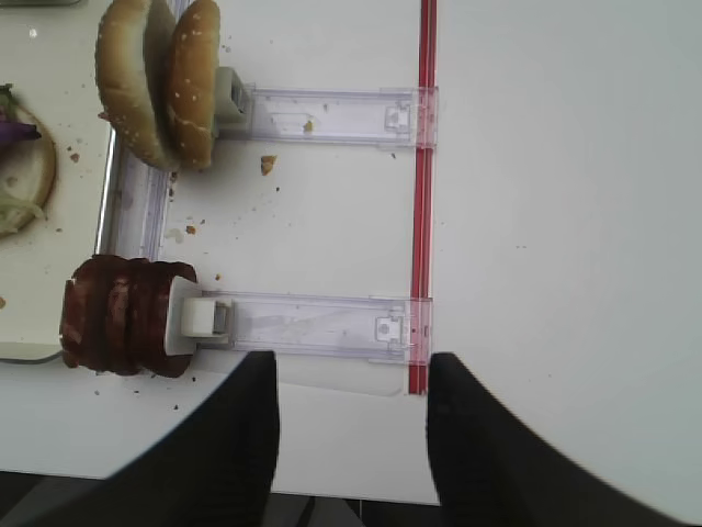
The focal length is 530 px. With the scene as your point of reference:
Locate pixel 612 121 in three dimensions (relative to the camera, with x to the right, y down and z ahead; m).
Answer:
(0.158, -0.077, 0.330)

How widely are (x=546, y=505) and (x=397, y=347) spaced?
0.803ft

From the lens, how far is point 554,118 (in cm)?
33.2

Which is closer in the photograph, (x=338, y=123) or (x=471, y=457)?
(x=471, y=457)

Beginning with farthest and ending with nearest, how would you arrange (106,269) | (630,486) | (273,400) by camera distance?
(630,486) > (106,269) > (273,400)

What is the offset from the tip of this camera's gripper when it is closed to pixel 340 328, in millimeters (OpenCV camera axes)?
(-8, 15, 193)

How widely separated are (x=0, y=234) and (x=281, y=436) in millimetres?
205

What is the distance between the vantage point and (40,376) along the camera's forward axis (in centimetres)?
31.5

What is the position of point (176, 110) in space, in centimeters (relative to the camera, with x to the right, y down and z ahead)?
(-8.8, -6.7, 26.5)

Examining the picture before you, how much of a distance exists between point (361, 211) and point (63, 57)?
22.1 cm

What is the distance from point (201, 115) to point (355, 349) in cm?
15.2

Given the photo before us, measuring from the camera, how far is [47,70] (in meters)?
0.351

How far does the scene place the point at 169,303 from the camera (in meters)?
0.264

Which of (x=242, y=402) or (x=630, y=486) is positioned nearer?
(x=242, y=402)

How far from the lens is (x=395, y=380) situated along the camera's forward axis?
30.5 centimetres

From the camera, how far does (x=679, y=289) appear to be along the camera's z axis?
0.308m

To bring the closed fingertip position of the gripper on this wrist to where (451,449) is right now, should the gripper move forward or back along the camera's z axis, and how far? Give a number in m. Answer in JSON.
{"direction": "back", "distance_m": 0.023}

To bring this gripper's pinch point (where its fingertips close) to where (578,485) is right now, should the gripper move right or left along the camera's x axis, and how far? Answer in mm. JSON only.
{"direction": "right", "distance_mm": 29}

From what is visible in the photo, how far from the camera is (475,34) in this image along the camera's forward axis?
346 mm

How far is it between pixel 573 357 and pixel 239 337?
19.1 centimetres

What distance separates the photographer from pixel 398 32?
34.9 centimetres

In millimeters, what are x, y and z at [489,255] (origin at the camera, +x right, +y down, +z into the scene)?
(80, 5, 317)

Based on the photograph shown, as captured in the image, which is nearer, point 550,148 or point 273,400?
point 273,400

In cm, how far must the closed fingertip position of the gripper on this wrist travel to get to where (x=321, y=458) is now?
20.0

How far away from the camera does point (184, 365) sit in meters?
0.285

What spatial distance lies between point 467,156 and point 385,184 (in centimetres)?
5.4

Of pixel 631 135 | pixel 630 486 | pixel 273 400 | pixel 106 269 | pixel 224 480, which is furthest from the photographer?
pixel 631 135
